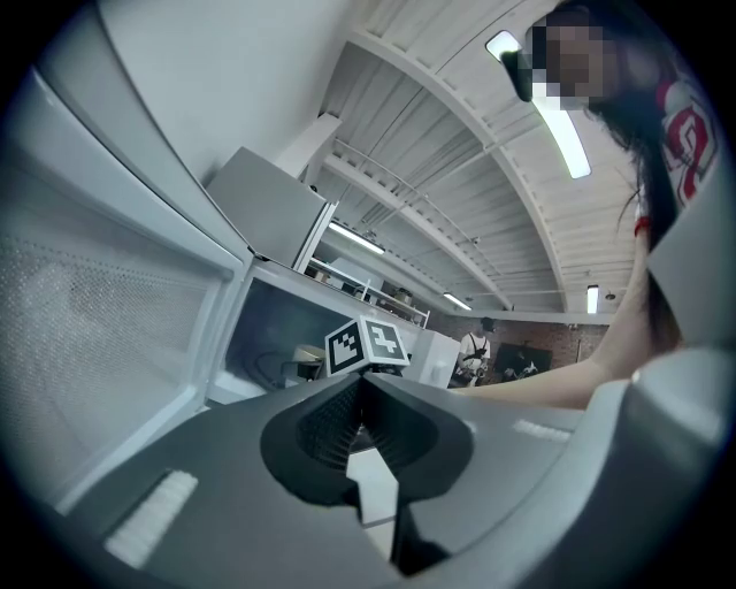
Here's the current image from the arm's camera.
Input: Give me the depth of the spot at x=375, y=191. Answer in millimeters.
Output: Approx. 2078 millimeters.
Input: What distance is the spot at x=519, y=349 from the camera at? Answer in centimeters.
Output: Approx. 289.3 centimeters.
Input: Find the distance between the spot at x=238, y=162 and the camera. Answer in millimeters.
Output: Approx. 503 millimeters.
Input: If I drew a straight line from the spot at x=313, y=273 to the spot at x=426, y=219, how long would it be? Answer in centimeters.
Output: Approx. 231.0 centimeters.
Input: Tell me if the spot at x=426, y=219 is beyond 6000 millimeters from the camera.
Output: No.
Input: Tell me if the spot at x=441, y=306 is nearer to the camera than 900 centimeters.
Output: Yes.
